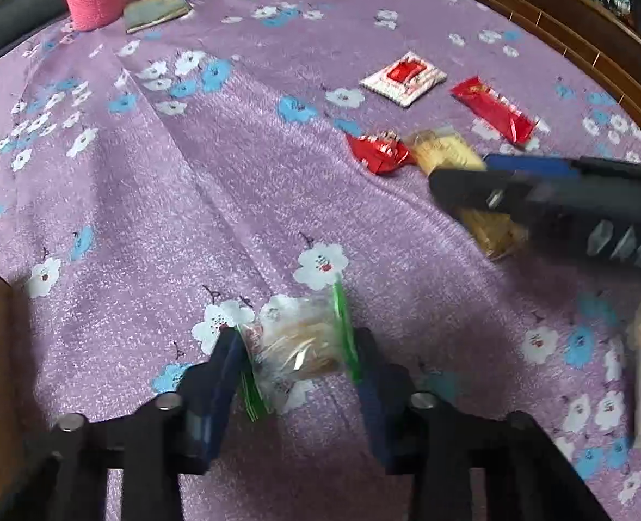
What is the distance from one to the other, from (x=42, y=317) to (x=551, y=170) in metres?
0.264

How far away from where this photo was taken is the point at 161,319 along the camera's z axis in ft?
0.420

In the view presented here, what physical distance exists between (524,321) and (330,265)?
9.7 cm

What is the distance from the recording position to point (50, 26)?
305mm

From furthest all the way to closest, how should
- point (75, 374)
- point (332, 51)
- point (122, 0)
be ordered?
point (122, 0) > point (332, 51) > point (75, 374)

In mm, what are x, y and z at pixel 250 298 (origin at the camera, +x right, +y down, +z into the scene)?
(-29, 16, 136)

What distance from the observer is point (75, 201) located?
15.1cm

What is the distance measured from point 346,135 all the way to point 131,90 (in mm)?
167

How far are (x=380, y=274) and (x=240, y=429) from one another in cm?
8.6

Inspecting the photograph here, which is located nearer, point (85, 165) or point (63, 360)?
point (63, 360)

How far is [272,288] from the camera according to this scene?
13.9cm

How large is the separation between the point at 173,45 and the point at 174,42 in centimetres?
2.0

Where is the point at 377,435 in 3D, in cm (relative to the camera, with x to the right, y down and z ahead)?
(1.5, 4.4, 7.5)

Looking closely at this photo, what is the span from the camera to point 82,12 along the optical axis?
0.258 metres

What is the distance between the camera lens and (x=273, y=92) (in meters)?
0.183

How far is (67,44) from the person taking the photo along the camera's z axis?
267mm

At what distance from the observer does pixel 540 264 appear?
5.92 inches

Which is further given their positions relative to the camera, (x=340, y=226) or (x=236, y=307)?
(x=340, y=226)

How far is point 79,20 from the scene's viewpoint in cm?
26.7

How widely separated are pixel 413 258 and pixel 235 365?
90 millimetres

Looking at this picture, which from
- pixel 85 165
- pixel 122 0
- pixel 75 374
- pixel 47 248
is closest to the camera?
pixel 75 374

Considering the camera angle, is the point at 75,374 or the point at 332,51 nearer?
the point at 75,374

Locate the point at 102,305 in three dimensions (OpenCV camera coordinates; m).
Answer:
(-0.098, 0.021, 0.127)
